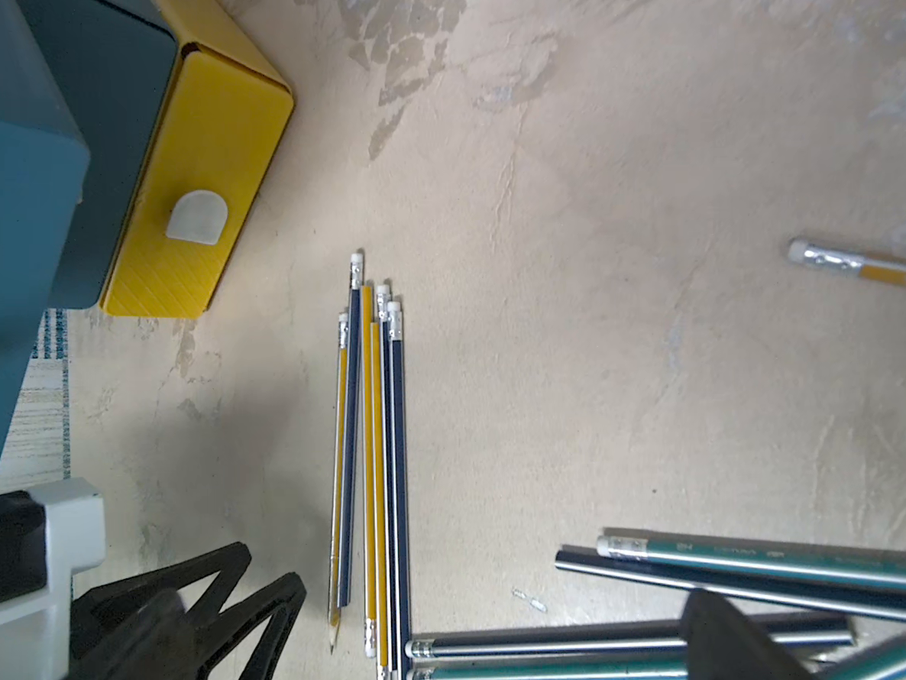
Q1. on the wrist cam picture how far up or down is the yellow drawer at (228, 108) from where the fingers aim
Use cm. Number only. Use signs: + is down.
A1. -6.1

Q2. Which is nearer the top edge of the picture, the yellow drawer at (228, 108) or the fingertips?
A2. the yellow drawer at (228, 108)

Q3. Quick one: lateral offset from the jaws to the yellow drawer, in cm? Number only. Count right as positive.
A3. -12.9

